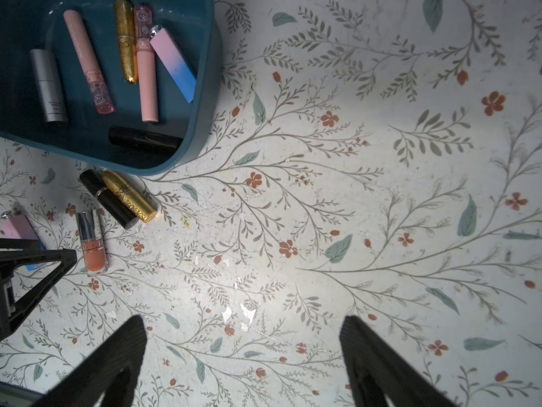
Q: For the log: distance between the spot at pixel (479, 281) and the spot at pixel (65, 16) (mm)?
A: roughly 475 millimeters
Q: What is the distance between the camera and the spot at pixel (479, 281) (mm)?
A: Depth: 229 millimeters.
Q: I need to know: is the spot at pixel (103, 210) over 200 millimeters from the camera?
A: Yes
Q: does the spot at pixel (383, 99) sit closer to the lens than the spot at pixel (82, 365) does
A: No
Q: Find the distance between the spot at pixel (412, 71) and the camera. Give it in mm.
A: Estimated at 212 millimeters.
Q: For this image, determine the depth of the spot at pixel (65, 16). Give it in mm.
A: Roughly 215 millimeters from the viewpoint.
